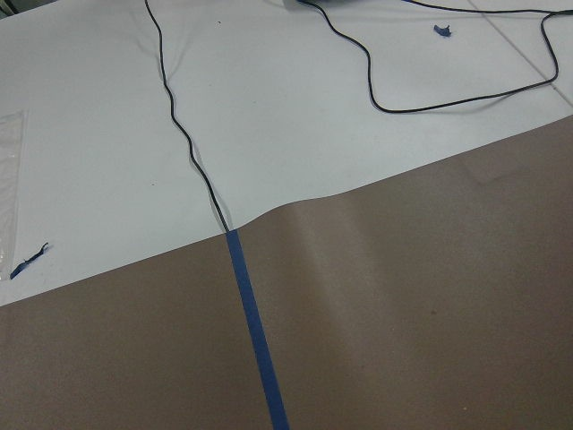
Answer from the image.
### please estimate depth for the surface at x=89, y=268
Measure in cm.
Roughly 47.2 centimetres.

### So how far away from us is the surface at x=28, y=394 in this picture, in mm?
That's 300 millimetres.

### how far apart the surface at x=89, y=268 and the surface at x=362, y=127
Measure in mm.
Just about 363 millimetres.

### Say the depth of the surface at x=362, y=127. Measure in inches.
The surface at x=362, y=127 sits about 20.5 inches away.

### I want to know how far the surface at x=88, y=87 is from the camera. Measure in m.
0.643 metres from the camera.

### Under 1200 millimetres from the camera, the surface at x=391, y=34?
Yes

